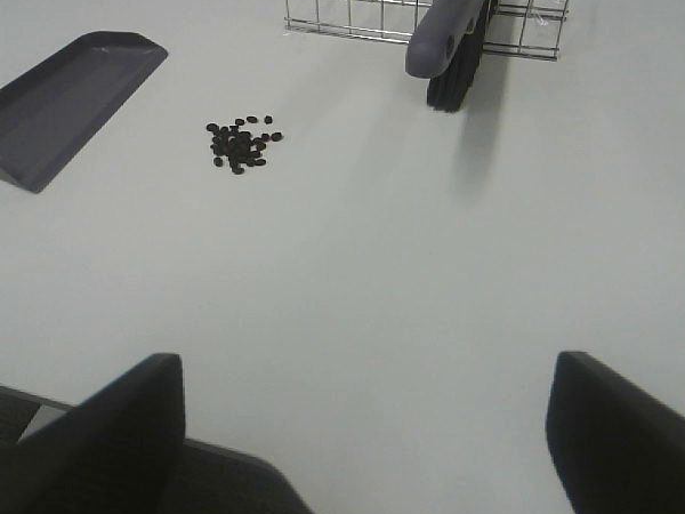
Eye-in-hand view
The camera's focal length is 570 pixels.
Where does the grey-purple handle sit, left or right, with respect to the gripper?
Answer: right
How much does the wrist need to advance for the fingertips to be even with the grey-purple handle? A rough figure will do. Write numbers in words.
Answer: thirty-two centimetres
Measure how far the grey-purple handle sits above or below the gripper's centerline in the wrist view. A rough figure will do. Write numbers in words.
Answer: eight centimetres up
